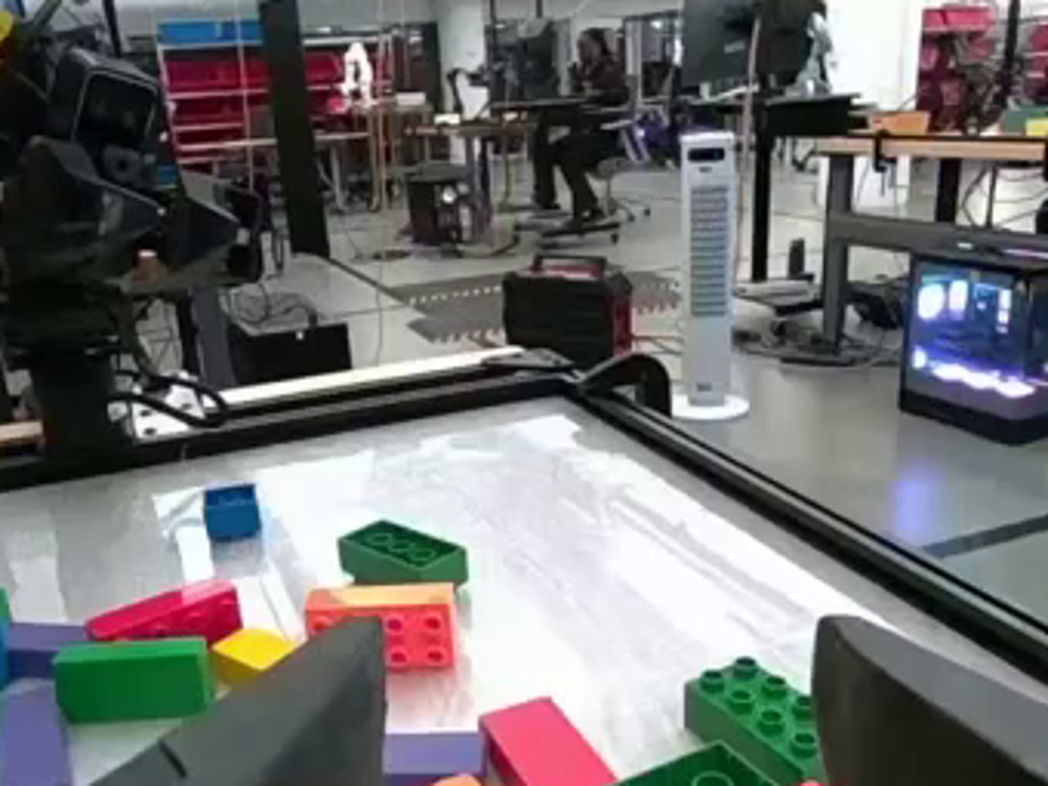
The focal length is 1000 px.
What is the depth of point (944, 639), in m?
0.424
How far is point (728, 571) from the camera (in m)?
0.494
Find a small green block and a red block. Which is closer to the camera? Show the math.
Small green block: at (143, 679), depth ≈ 40.5 cm
Red block: at (547, 765), depth ≈ 33.6 cm
Depths: 33.6 < 40.5
Closer: red block
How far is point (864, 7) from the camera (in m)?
3.880
